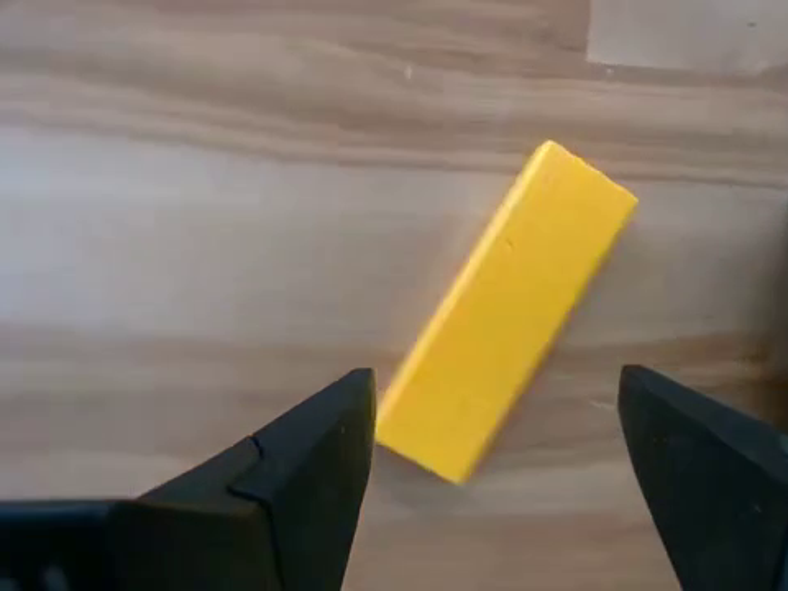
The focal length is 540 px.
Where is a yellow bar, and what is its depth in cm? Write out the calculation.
Position in the image: (504, 309)
Opposite edges: (411, 460), (592, 168)
Size in pixels = √((592 − 411)² + (460 − 168)²) = 344 px
Physical size ≈ 9.0 cm
Distance = focal length × physical size / size in pixels = 540 × 9.0 / 344 = 14.1 cm
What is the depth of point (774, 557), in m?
0.063
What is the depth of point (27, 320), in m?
0.146
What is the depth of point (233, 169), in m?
0.148
